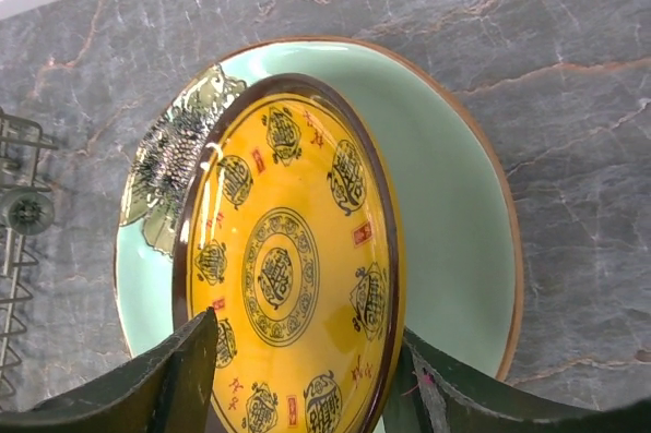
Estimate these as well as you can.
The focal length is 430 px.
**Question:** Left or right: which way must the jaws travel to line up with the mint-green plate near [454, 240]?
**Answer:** right

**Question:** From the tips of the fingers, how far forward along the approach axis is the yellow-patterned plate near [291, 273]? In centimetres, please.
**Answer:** 2.8

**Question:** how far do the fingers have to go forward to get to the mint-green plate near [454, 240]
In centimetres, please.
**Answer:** 2.1

